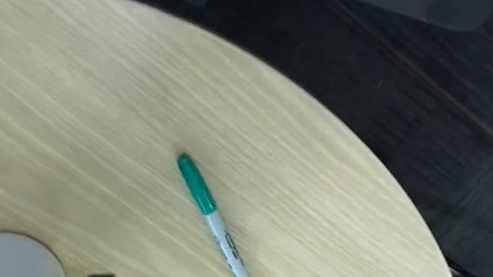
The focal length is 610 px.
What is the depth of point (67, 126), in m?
0.474
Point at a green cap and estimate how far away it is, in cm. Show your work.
Location: (194, 180)
Edges: (181, 155), (210, 213)
Size in the image = √((210 - 181)² + (213 - 155)²) = 65 px
True size ≈ 5.2 cm
Depth = focal length × true size / size in the image = 610 × 5.2 / 65 = 48.8 cm
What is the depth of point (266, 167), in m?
0.480
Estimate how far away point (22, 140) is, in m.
0.479
